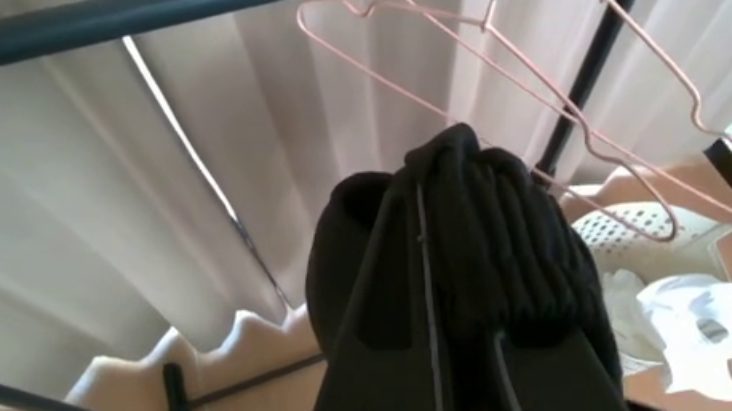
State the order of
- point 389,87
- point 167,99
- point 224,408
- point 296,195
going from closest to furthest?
point 167,99, point 389,87, point 296,195, point 224,408

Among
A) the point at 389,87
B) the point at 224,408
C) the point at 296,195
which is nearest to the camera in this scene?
the point at 389,87

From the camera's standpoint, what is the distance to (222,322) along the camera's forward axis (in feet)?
4.611

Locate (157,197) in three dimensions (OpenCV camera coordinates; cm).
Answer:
(-35.9, -1.4, 93.5)

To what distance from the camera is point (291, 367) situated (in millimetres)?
1407

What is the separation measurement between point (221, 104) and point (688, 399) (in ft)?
4.358

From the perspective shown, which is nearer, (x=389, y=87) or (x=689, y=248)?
(x=389, y=87)

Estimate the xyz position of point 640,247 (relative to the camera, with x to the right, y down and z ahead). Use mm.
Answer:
(733, 110, 1355)

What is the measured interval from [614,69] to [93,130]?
37.28 inches

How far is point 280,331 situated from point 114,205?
27.31 inches

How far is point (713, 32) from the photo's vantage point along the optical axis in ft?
3.480

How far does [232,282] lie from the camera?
127.1 cm

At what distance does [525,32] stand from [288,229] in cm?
61.2

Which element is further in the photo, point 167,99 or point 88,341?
point 88,341

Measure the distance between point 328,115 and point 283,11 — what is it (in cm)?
22.5

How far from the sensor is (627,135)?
1347 millimetres

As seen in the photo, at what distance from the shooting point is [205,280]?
48.48 inches

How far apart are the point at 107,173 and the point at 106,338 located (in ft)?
1.906

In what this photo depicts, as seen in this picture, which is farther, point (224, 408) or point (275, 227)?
point (224, 408)

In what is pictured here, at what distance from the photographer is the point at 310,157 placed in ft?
3.180

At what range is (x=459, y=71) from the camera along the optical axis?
0.879 m

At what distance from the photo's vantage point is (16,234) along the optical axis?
0.867 m

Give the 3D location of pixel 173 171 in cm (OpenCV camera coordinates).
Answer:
(-30.3, -5.3, 85.5)
